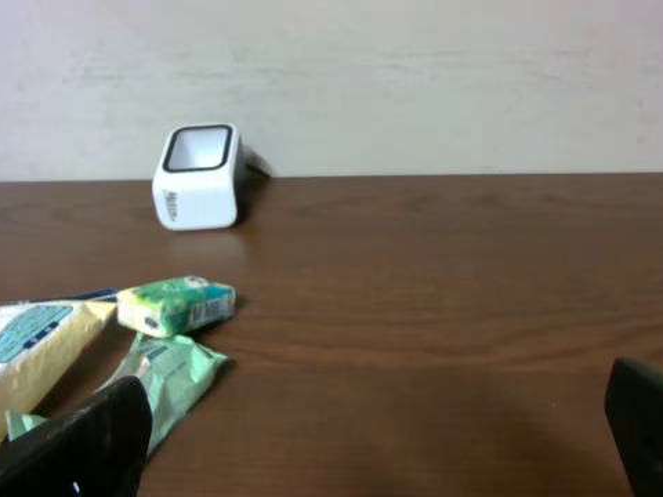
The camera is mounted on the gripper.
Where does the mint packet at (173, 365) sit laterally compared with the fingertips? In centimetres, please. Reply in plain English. In the left-right direction, the mint packet at (173, 365) is displaced from the claw by 12.6 centimetres left.
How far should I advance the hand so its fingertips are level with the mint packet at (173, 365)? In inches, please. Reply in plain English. The forward offset of the mint packet at (173, 365) from the gripper's fingertips along the gripper's pointing direction is 6.2 inches.
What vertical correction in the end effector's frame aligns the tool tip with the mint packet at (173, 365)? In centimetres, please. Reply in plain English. The up/down offset of the mint packet at (173, 365) from the tool axis, in the end effector's frame, is 11.8 centimetres down.
